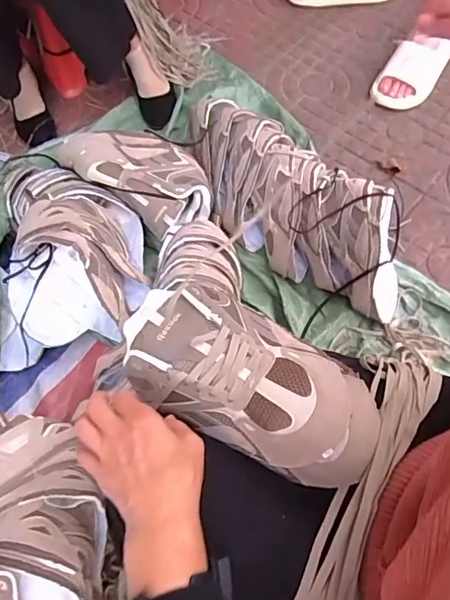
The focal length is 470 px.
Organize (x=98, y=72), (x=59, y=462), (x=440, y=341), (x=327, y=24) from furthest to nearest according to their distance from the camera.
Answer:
(x=327, y=24)
(x=98, y=72)
(x=440, y=341)
(x=59, y=462)

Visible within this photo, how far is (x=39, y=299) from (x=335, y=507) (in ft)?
1.92

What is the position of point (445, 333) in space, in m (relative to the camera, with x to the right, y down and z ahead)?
(0.402, 0.060, 0.861)

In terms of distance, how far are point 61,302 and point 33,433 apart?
22.9 centimetres

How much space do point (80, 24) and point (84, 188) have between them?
0.960 feet

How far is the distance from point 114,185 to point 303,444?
62.3cm

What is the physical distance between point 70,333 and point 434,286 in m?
0.67

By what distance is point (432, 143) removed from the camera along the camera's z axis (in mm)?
1058

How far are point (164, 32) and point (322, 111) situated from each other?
400mm

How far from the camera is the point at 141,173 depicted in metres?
0.86

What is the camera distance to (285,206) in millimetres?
876

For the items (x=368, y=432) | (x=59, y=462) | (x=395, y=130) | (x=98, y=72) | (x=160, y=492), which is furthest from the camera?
(x=395, y=130)

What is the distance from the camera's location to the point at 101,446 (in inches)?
15.62

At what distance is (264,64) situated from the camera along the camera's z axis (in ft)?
3.92

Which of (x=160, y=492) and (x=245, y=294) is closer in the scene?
(x=160, y=492)

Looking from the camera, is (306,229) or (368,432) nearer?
(368,432)

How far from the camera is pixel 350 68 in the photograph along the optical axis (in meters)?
1.16

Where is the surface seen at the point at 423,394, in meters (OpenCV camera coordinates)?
(0.184, 0.088, 0.439)

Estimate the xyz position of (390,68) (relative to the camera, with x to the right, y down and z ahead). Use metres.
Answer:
(0.383, -0.533, 1.090)

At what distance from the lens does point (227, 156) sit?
926 millimetres

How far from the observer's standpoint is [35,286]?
0.79 meters

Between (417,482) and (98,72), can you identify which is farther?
(98,72)

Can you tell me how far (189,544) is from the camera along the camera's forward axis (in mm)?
315
